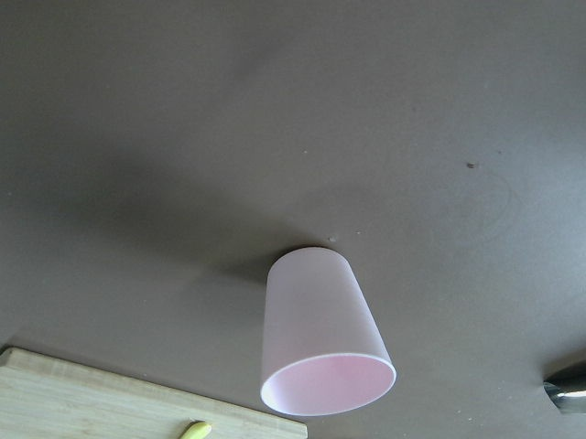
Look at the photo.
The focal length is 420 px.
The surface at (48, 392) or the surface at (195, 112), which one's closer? The surface at (195, 112).
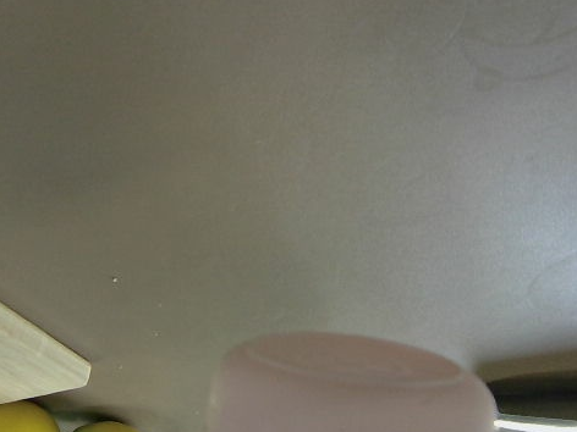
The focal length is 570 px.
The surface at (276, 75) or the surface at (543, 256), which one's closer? The surface at (276, 75).
